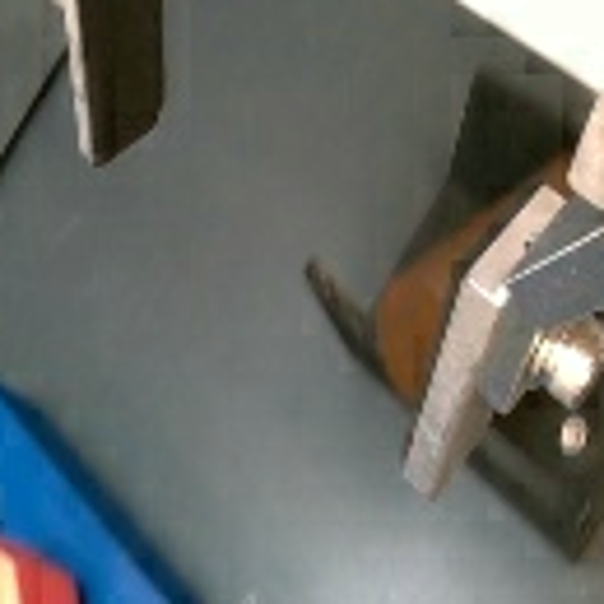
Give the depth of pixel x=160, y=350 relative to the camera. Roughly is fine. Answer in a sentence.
Pixel x=160, y=350 appears at a camera distance of 39 centimeters.
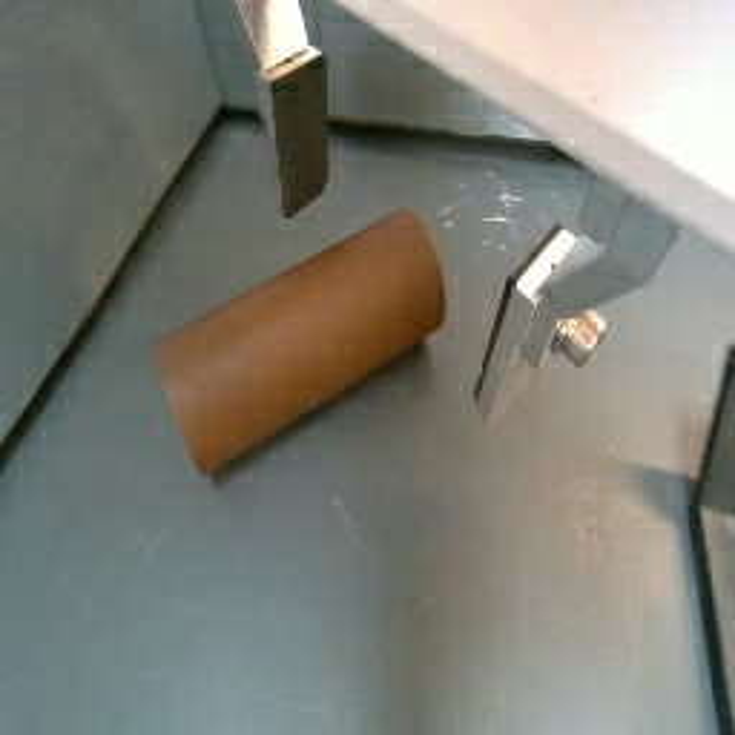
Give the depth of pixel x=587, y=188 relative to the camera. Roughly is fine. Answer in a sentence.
Pixel x=587, y=188 appears at a camera distance of 24 centimeters.
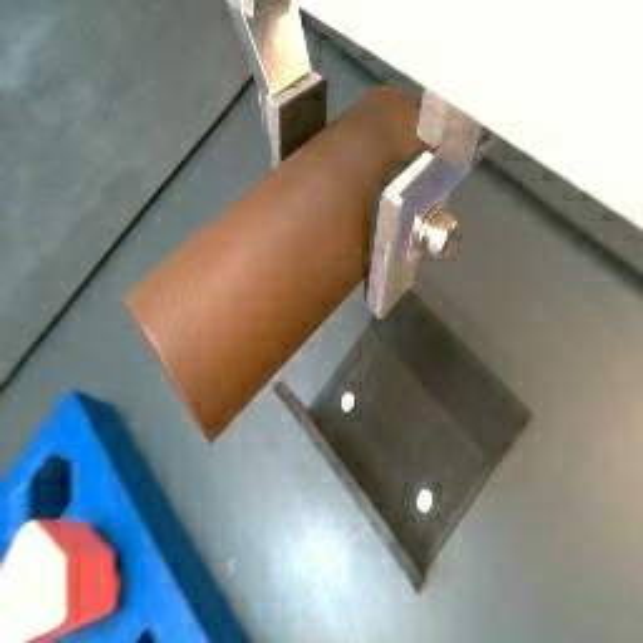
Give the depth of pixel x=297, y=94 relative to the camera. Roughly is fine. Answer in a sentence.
Pixel x=297, y=94 appears at a camera distance of 14 centimeters.
